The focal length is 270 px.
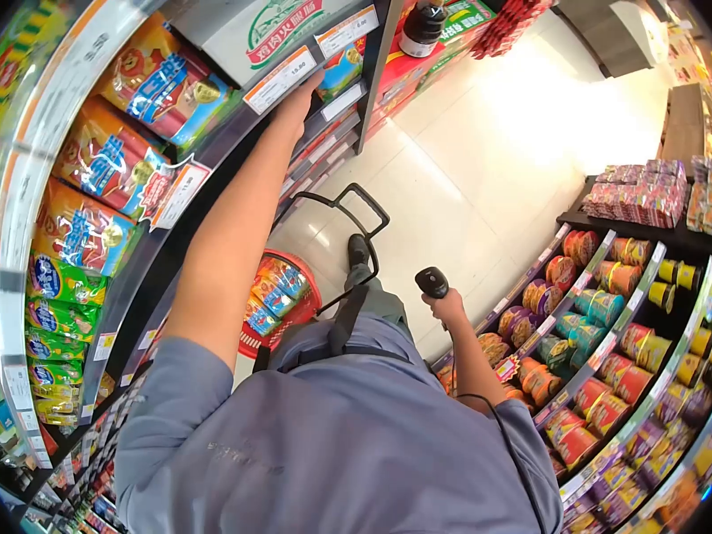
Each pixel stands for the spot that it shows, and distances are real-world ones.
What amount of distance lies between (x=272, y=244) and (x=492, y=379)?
1048mm

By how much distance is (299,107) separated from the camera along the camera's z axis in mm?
334

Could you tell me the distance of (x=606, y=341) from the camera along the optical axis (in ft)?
2.01

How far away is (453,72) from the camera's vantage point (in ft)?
3.95

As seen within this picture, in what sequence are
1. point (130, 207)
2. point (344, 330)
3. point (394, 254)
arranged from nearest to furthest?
point (130, 207) → point (344, 330) → point (394, 254)

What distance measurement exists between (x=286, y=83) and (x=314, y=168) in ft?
2.00

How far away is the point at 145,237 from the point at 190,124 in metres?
0.16

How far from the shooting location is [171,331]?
0.759 ft

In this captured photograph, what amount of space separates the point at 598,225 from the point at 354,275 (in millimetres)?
1351

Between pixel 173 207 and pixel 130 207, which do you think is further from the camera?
pixel 173 207

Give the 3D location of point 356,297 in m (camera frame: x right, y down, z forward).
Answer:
(0.000, 0.057, 0.510)

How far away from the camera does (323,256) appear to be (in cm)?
127.3

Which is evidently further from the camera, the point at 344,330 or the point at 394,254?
the point at 394,254

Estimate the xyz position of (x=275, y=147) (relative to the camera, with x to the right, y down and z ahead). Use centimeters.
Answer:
(-10.2, -15.2, 31.4)

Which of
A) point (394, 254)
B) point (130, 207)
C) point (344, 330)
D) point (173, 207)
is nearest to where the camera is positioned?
point (130, 207)

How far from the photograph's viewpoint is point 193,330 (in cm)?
23.5

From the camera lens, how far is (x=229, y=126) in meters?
0.26

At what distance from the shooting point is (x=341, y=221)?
1.23 m

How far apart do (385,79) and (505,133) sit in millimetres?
1136

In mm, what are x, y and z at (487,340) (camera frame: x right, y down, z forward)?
(651, 364, 1205)

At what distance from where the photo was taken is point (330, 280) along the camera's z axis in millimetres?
1266

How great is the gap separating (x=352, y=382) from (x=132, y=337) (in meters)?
0.47
